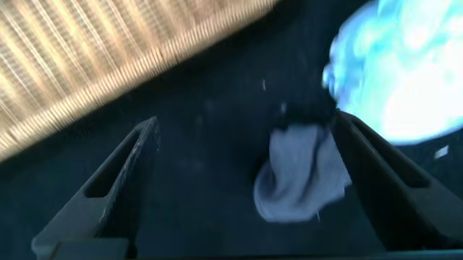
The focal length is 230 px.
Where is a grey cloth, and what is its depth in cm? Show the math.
Pixel: (302, 180)
Edge pixels: (287, 129), (309, 219)
Size in pixels = √((309 − 287)² + (219 − 129)²) = 93 px
Physical size ≈ 9.2 cm
Depth = focal length × physical size ÷ size in pixels = 230 × 9.2 ÷ 93 = 22.8 cm
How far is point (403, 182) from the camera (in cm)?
7.5
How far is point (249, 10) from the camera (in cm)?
18.0
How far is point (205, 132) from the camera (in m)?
0.256
